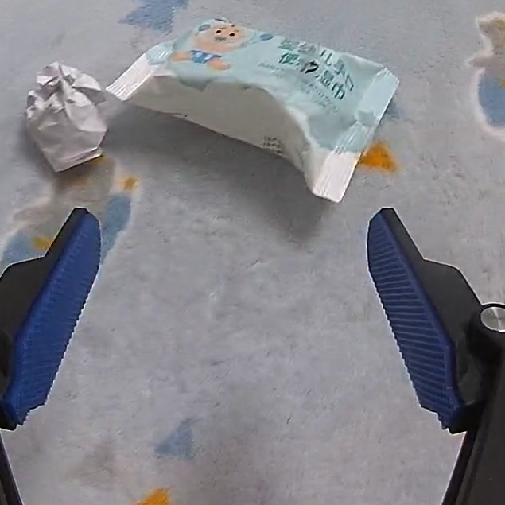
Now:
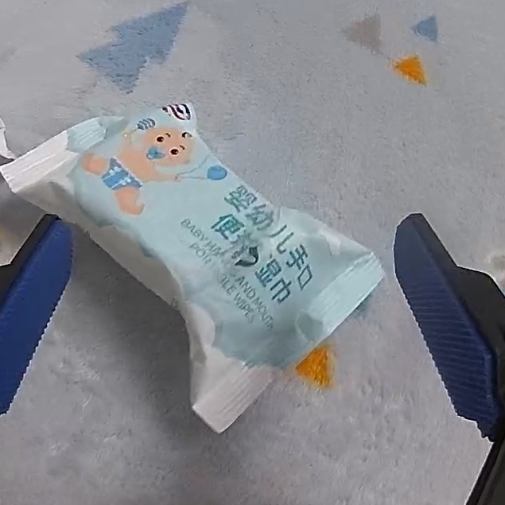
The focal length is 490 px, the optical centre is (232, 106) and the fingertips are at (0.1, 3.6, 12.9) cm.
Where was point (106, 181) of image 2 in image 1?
[196, 61]
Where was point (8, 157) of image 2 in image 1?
[101, 88]
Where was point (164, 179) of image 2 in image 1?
[234, 48]
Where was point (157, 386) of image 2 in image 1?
[275, 210]
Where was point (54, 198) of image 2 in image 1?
[159, 89]
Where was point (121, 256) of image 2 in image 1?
[218, 119]
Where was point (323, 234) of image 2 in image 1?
[350, 55]
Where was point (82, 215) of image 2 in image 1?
[186, 89]
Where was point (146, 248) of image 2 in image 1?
[243, 84]
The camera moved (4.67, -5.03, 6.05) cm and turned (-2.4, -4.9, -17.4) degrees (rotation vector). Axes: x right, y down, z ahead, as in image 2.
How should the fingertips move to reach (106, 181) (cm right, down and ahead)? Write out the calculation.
Same point in image 1: (196, 61)
Lens distortion: small
Without the rotation = (196, 61) rotated by (2.4, 4.9, 17.4) degrees = (256, 38)
Parallax in x = 256 - 106 = 150 px
Pixels from centre = 256 - 232 = 24 px
Depth = (focal length · move right - pixels from centre · move ahead) / parallax = (490 · 4.67 - 24 · 6.05) / 150 = (2288.3 - 145.2) / 150 = 2143.1 / 150 = 14.3 cm
Right of the camera ≈ -3.8 cm
Down from the camera ≈ 2.3 cm
Offset = (right, down, depth) - fingertips = (-3.8, 2.3, 14.3) - (0.1, 3.6, 12.9) = (-3.9, -1.3, 1.4) cm
Between the fingers? no
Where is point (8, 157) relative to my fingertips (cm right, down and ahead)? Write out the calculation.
Same point in image 1: (101, 88)
Lens distortion: too large to triangulate
Depth ≈ 16.6 cm
Right of the camera ≈ -8.3 cm
Down from the camera ≈ 1.8 cm
Offset = (right, down, depth) - fingertips = (-8.3, 1.8, 16.6) - (0.1, 3.6, 12.9) = (-8.4, -1.8, 3.7) cm
Between the fingers? no
